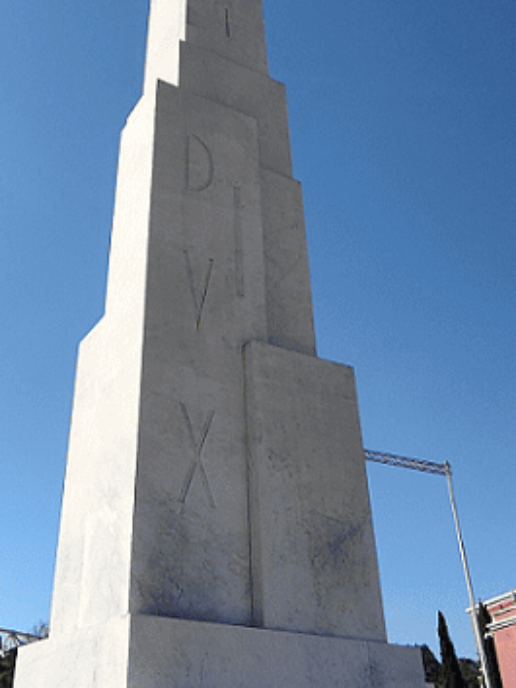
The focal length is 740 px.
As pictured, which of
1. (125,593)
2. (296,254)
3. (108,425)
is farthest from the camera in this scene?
(296,254)

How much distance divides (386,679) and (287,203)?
14.9 ft

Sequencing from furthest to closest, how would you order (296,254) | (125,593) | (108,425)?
(296,254)
(108,425)
(125,593)

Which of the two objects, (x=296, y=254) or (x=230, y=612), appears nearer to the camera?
(x=230, y=612)

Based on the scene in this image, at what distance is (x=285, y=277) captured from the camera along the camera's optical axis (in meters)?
7.68

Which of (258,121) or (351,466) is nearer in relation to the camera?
(351,466)

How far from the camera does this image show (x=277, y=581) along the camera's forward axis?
6046mm

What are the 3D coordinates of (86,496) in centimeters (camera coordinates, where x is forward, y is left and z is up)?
(648, 152, -130)

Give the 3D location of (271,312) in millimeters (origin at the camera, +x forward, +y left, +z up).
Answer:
(7403, -95, 338)

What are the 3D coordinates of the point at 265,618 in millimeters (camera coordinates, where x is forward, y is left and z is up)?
(5899, -12, -2035)

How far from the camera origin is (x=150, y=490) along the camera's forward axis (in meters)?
5.69

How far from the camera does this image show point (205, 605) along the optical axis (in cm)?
567

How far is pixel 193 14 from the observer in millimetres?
8436

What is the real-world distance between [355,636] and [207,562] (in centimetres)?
146

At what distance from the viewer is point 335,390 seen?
23.4 feet

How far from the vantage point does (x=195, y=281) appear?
265 inches

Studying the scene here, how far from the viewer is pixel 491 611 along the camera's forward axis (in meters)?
35.7

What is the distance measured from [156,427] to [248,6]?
5.90 meters

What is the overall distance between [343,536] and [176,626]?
1.87m

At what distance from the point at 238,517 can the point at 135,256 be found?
248 cm

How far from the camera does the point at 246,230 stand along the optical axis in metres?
7.41

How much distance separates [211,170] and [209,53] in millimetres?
1755

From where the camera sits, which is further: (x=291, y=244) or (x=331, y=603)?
(x=291, y=244)
